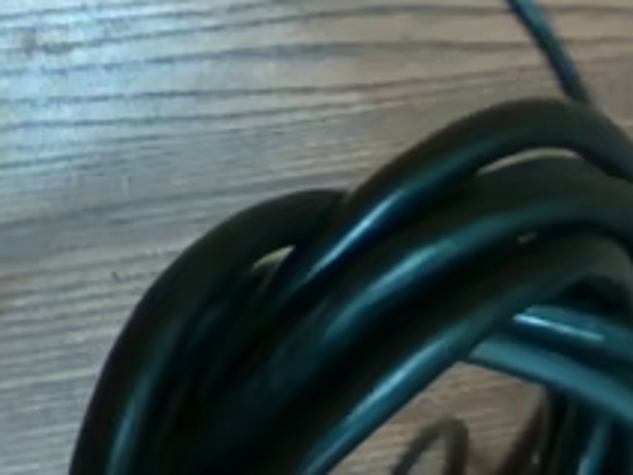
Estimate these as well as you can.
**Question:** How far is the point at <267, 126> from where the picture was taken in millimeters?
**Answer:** 259

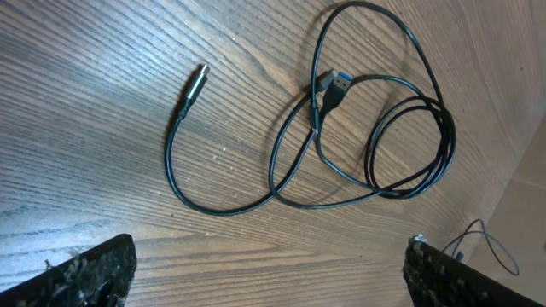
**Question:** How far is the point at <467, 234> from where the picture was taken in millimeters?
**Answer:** 721

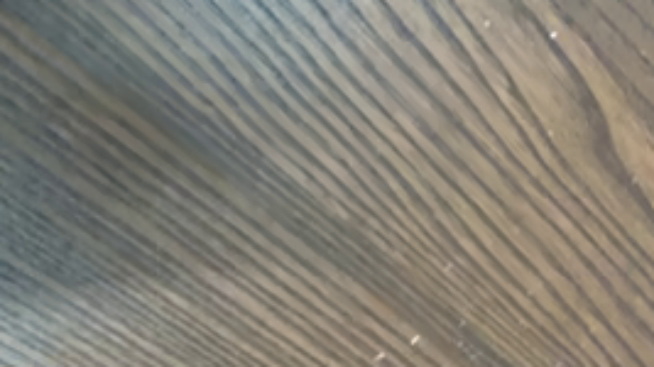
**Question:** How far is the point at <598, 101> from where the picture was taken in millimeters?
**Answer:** 214

